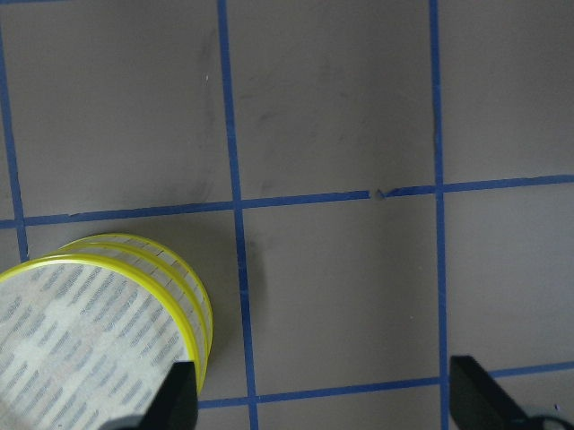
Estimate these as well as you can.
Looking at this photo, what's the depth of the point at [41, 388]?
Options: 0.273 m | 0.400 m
0.400 m
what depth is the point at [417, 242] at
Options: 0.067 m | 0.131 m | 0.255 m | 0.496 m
0.496 m
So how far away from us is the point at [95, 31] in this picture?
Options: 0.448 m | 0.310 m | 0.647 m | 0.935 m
0.448 m
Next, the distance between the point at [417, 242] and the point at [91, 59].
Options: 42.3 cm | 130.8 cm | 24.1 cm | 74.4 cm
42.3 cm
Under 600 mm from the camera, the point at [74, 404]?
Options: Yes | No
Yes
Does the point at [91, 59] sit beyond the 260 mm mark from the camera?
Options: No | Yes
Yes
